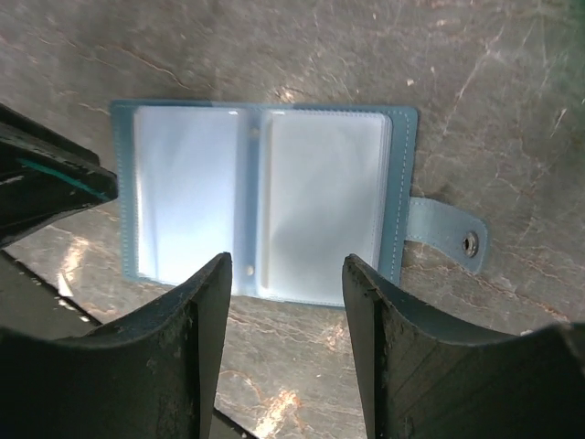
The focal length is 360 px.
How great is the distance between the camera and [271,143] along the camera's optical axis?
0.176 m

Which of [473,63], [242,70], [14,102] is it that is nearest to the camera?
[473,63]

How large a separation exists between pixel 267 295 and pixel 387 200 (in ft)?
0.263

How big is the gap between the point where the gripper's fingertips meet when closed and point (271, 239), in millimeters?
37

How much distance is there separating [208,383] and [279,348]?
102mm

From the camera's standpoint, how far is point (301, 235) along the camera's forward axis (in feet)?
0.596

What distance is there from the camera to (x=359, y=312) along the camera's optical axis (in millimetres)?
117

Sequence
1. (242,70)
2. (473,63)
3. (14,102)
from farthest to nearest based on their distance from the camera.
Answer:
(14,102) > (242,70) > (473,63)

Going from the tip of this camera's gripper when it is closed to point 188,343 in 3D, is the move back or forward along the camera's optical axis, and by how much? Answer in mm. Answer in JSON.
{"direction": "back", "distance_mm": 61}

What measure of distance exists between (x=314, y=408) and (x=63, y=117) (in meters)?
0.226

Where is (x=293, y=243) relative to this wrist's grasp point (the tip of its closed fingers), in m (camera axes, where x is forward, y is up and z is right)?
(0.034, 0.006, 0.004)

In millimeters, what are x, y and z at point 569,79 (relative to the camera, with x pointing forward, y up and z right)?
(151, 60, 118)

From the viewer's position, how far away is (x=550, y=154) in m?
0.158

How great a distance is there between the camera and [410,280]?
0.182m

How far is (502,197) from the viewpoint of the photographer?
165mm

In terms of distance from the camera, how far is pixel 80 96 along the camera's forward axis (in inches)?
8.03

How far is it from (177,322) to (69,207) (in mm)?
102

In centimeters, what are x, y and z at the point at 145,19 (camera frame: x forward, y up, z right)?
(18.7, 10.6, -7.6)

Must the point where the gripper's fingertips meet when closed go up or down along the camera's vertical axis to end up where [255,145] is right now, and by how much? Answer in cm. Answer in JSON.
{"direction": "up", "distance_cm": 5.5}

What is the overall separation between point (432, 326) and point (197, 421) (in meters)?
0.067

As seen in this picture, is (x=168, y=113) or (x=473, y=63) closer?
(x=473, y=63)

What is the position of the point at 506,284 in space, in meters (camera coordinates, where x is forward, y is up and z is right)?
(0.172, -0.031, 0.105)

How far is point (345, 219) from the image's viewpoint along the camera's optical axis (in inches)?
6.94

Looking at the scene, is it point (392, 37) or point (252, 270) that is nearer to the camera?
point (392, 37)

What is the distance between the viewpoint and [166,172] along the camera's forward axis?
0.624ft

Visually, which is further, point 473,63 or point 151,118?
point 151,118

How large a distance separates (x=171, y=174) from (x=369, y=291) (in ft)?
0.427
